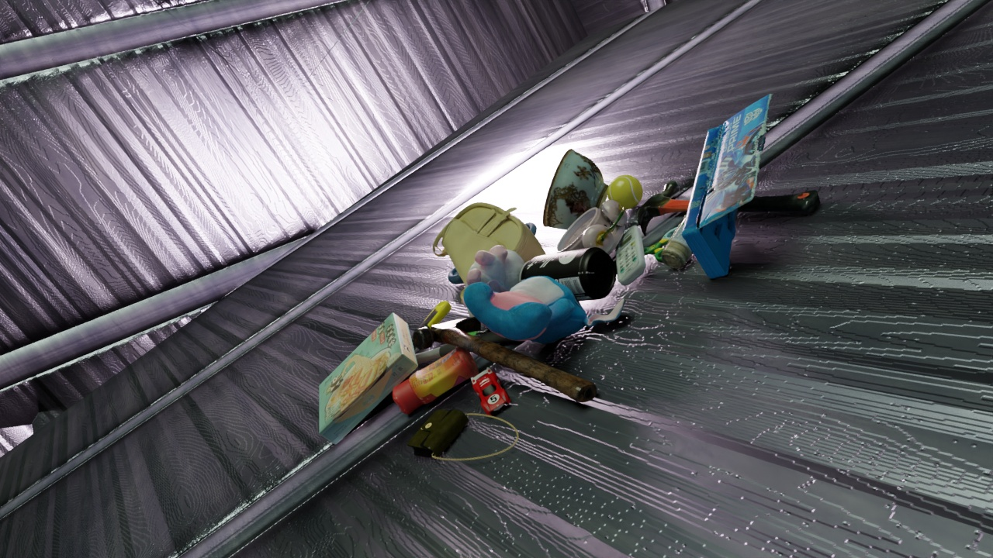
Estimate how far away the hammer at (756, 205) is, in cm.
111.4
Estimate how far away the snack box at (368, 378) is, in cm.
118.5
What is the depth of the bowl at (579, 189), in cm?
137.0
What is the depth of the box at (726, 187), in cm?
98.4
